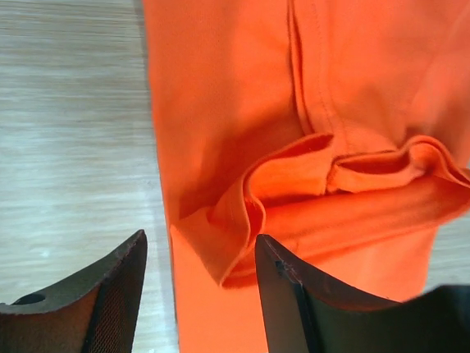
Tell me the sideways distance I'd have to cover to line up with the orange cloth at column 312, row 116. Use millimeters.
64 millimeters to the right or so.

How much farther forward along the gripper's pointing direction is the orange cloth at column 312, row 116 than the fingertips? Use millimeters.
75 millimeters.

